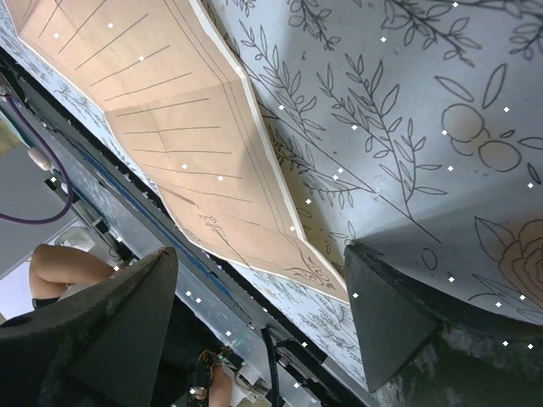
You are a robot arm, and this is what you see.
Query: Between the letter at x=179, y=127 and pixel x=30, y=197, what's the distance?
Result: About 2521mm, straight-line.
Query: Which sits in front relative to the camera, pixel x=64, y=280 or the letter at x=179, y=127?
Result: Closer: the letter at x=179, y=127
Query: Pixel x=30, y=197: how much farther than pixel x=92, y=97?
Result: 1987mm, approximately.
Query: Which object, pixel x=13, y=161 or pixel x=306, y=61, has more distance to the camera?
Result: Probably pixel x=13, y=161.
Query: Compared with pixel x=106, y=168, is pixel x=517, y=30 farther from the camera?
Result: no
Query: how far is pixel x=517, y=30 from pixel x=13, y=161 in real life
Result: roughly 2735mm
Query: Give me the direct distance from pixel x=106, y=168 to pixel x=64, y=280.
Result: Roughly 786mm in a straight line.
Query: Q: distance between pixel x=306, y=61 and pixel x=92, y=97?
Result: About 205mm.
